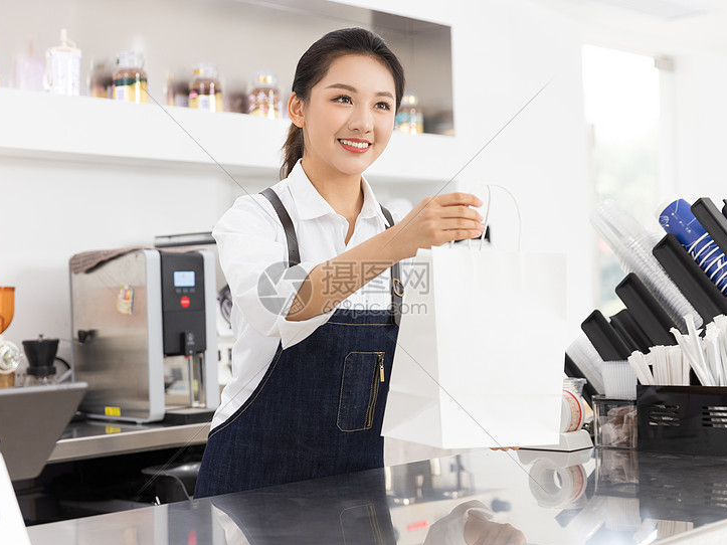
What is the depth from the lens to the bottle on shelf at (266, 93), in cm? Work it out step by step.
Opposite edges: (263, 73), (263, 117)
True size across the line of sight ≈ 15.6 cm
Apparent size = 117 - 73 = 44 px
Focal length ≈ 840 px
Depth = focal length × true size / apparent size = 840 × 15.6 / 44 = 297.8 cm
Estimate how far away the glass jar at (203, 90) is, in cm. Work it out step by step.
Opposite edges: (205, 63), (205, 110)
True size across the line of sight ≈ 15.8 cm
Apparent size = 110 - 63 = 47 px
Depth = focal length × true size / apparent size = 840 × 15.8 / 47 = 282.4 cm
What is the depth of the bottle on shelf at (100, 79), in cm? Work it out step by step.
Opposite edges: (102, 60), (101, 98)
True size across the line of sight ≈ 12.3 cm
Apparent size = √((102 - 101)² + (98 - 60)²) = 38 px
Depth = focal length × true size / apparent size = 840 × 12.3 / 38 = 271.9 cm
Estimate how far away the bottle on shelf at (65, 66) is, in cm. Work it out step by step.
Opposite edges: (64, 28), (61, 94)
True size across the line of sight ≈ 20.3 cm
Apparent size = √((64 - 61)² + (94 - 28)²) = 66 px
Depth = focal length × true size / apparent size = 840 × 20.3 / 66 = 258.4 cm
